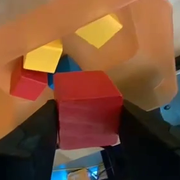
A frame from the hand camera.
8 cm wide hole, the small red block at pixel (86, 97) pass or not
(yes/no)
yes
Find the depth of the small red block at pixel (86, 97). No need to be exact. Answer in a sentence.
In this image, the depth of the small red block at pixel (86, 97) is roughly 9 cm.
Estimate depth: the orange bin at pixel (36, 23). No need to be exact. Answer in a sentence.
The depth at the orange bin at pixel (36, 23) is 17 cm.
